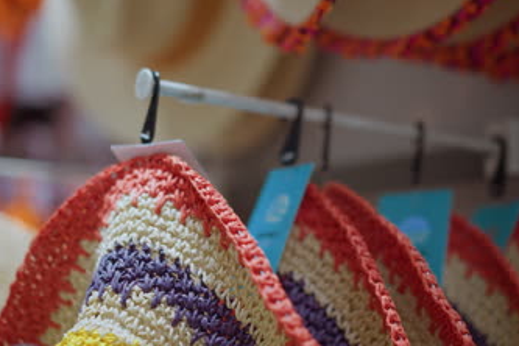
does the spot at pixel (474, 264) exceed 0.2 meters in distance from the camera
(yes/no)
Yes.
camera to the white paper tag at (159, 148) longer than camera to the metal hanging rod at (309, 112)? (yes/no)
No.
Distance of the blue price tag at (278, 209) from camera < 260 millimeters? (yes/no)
No.
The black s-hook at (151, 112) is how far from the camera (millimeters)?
522 millimeters.
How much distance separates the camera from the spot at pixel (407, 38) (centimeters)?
54.7 centimeters.
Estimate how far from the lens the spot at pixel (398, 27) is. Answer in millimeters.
551 millimeters.
